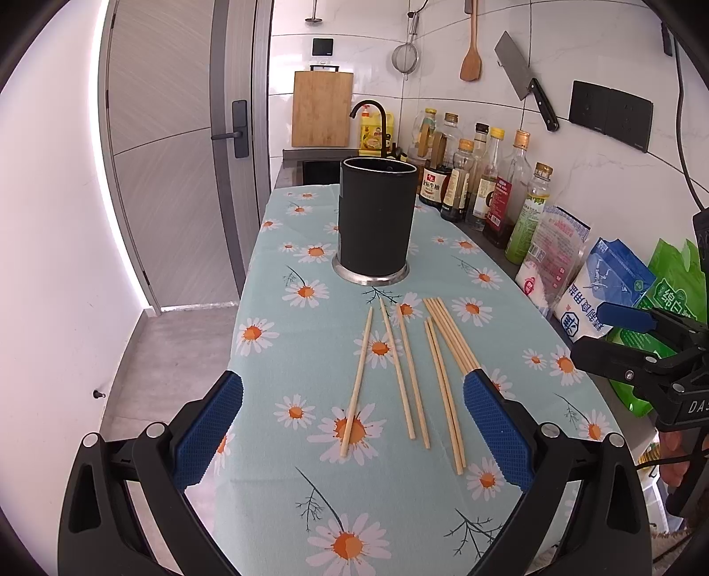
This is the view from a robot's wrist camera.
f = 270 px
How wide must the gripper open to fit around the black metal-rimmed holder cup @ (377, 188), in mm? 100 millimetres.
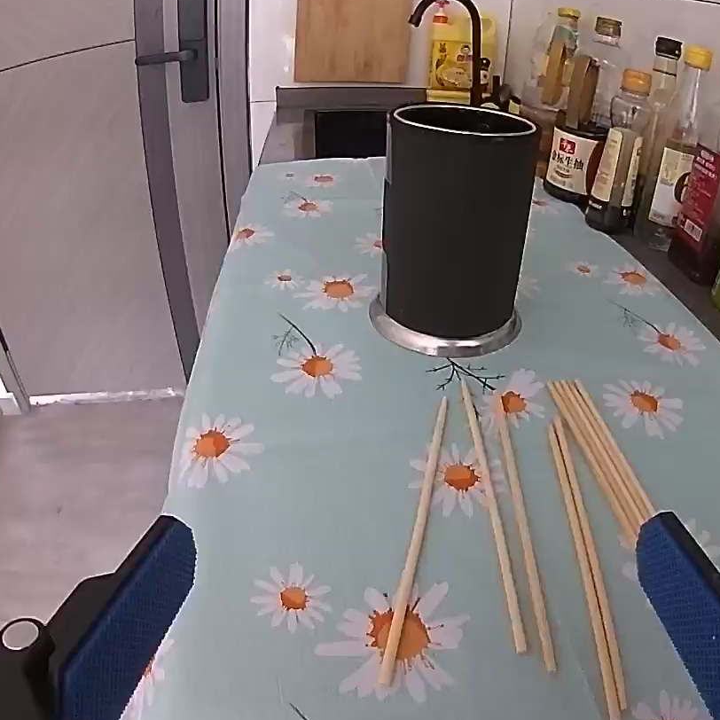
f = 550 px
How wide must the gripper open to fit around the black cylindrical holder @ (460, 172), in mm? 100 millimetres.
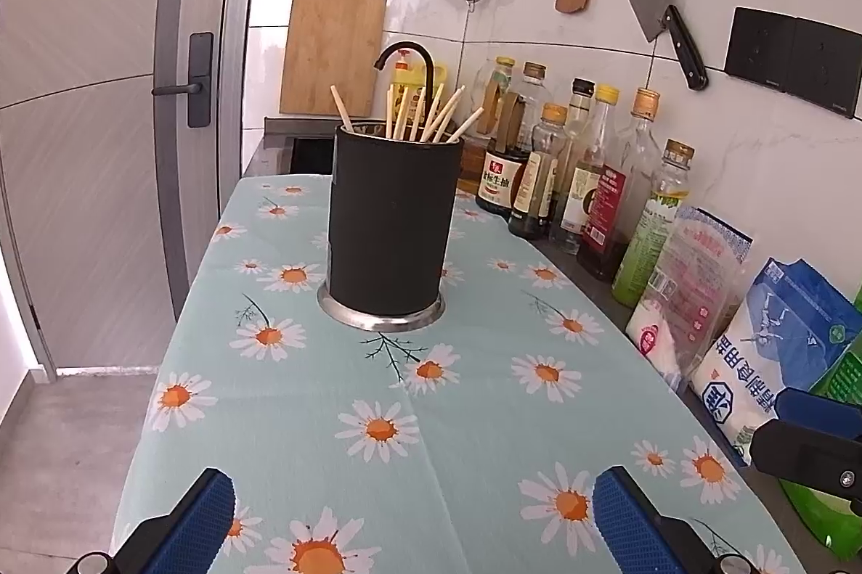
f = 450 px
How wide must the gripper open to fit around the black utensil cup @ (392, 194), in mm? 100 millimetres.
